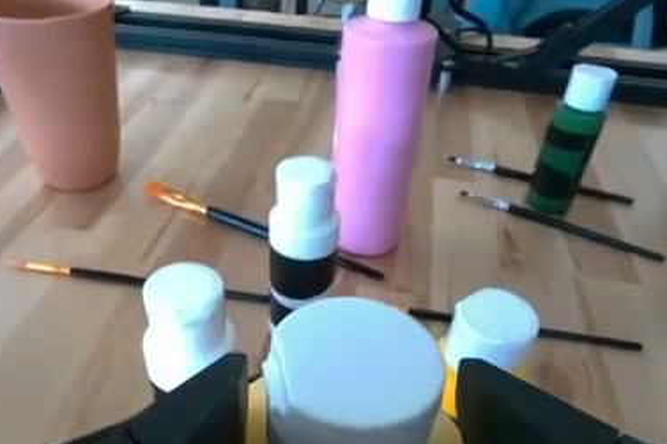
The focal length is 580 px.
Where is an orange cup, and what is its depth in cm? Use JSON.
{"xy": [57, 29], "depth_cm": 33.0}
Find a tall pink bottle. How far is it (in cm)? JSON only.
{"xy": [388, 59], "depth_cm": 28.5}
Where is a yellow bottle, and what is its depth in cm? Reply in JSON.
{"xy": [494, 331], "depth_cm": 18.3}
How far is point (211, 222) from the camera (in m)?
0.395
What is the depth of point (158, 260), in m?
0.360
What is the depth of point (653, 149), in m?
0.503
